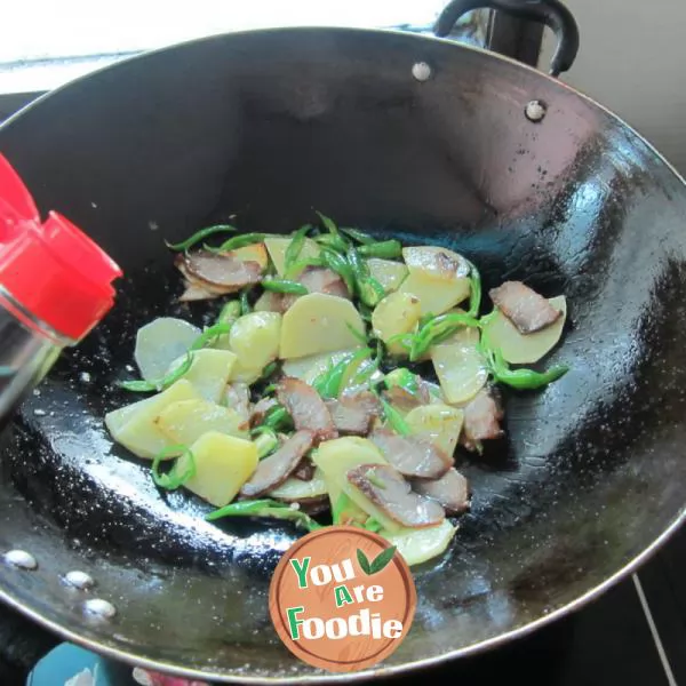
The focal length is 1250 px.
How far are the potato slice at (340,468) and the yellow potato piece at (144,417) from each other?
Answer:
3.8 in
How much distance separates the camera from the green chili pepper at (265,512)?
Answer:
22.5 in
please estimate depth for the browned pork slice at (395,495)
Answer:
22.4 in
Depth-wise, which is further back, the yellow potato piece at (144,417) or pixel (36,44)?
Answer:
pixel (36,44)
